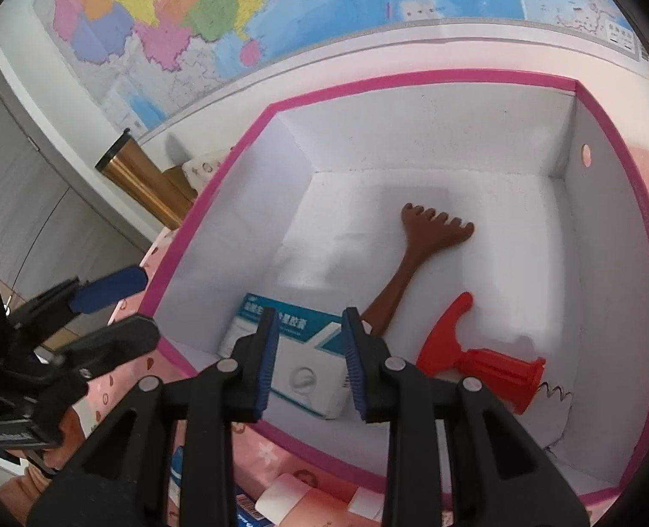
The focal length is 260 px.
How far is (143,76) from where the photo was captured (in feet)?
0.893

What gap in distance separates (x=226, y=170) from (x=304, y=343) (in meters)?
0.152

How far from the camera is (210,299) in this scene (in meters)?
0.204

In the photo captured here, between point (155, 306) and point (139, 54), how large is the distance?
15.52 inches

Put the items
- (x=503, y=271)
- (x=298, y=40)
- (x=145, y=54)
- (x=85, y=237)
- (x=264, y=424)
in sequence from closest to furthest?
(x=264, y=424)
(x=503, y=271)
(x=298, y=40)
(x=145, y=54)
(x=85, y=237)

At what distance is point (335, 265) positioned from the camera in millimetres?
231

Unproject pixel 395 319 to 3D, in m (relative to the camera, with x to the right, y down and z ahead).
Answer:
(0.052, 0.041, 0.184)

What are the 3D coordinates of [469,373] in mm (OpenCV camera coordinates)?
(89, 68, 133)

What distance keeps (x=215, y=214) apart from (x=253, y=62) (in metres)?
0.186

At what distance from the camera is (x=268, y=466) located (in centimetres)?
15.9

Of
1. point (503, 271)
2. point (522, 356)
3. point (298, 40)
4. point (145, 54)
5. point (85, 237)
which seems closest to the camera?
point (522, 356)

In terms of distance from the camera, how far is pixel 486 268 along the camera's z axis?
170mm

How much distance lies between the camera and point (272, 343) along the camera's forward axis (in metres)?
0.100

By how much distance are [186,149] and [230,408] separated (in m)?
0.513

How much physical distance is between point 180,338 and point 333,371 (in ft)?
0.399

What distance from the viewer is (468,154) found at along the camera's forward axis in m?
0.200

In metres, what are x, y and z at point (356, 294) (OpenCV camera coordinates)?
(0.026, 0.024, 0.208)

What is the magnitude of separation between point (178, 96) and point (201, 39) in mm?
132

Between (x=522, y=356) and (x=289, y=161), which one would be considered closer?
(x=522, y=356)

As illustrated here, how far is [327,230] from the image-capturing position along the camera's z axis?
256mm

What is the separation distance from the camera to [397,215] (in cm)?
22.8

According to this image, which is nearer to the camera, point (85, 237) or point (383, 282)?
point (383, 282)

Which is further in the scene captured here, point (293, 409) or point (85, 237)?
point (85, 237)
